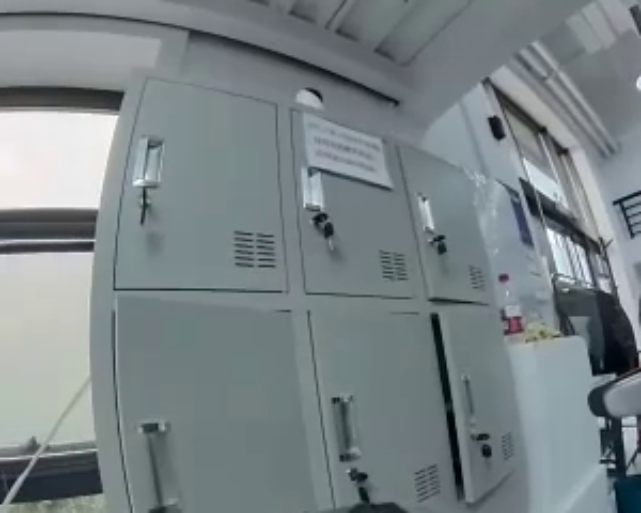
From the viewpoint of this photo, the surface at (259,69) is 144 cm away.
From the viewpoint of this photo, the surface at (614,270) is 409 cm away.
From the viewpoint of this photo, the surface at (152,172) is 52 cm away.
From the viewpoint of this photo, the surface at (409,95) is 178 cm away.
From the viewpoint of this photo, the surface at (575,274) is 321 cm away.
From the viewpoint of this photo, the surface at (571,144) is 504 cm away.
